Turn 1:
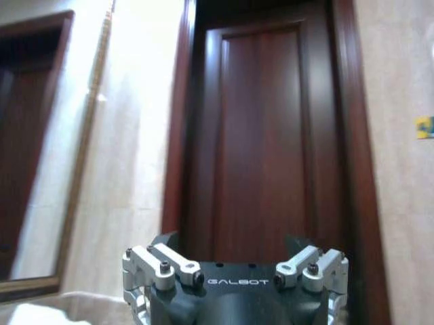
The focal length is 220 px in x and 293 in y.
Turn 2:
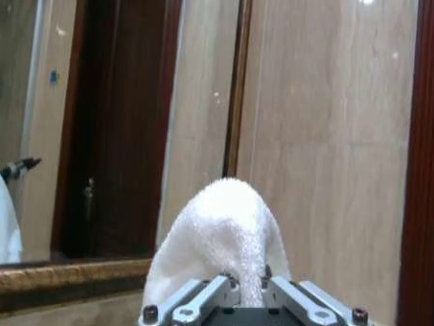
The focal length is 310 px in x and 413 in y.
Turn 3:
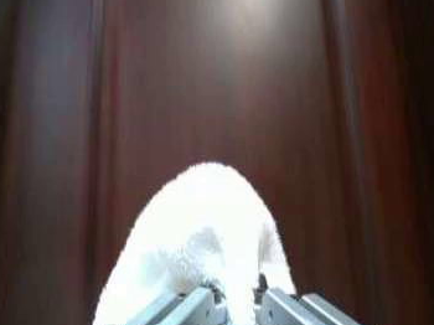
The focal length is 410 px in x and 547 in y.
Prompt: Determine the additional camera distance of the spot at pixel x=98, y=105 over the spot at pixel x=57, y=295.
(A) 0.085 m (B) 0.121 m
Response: A

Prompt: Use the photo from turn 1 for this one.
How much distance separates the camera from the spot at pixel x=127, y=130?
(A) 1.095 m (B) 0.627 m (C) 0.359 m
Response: A

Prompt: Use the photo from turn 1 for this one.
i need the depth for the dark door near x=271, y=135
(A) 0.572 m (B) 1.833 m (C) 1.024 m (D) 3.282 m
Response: C

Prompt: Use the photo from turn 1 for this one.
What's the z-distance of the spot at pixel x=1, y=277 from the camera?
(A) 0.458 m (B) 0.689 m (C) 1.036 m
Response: C

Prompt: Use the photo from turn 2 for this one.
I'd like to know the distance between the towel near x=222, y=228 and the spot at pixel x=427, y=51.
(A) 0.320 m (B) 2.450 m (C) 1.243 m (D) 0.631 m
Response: D

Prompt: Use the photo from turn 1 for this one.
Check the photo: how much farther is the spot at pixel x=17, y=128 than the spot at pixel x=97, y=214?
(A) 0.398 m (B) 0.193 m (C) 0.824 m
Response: A

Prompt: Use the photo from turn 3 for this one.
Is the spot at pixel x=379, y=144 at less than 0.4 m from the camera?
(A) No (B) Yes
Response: A

